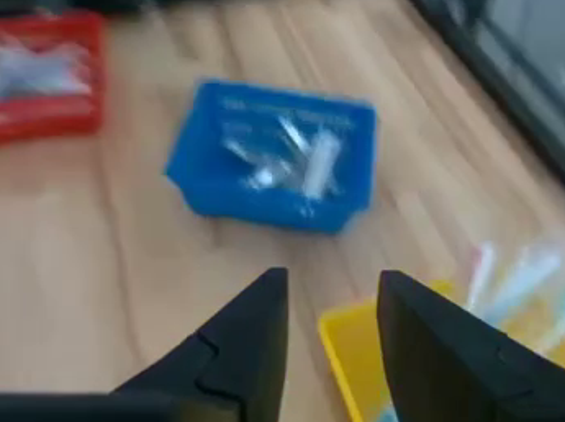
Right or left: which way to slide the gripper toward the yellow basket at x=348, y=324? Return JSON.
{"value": "right"}
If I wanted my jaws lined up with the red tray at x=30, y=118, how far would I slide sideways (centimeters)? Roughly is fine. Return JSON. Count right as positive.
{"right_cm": -23}
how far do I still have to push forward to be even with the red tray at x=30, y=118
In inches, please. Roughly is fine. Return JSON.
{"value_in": 13}
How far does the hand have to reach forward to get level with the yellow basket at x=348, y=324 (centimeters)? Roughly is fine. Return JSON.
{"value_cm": 18}
